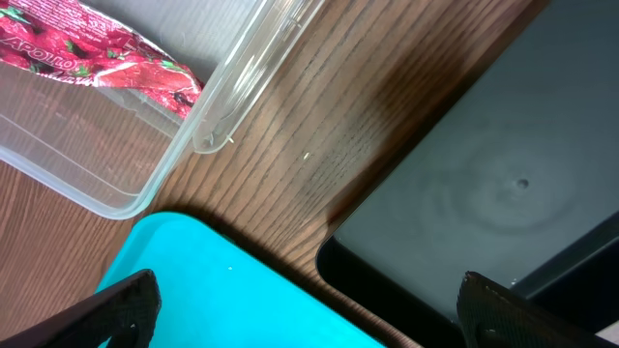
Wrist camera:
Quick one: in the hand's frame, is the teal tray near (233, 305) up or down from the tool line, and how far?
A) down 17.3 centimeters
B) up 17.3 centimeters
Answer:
A
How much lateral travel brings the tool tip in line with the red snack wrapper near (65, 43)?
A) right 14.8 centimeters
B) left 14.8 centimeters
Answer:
B
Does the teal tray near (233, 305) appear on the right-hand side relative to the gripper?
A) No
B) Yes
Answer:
A
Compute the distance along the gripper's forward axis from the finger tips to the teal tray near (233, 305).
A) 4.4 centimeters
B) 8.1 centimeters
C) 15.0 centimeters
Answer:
C
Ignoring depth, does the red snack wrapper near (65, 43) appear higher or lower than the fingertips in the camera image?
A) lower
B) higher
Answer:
B
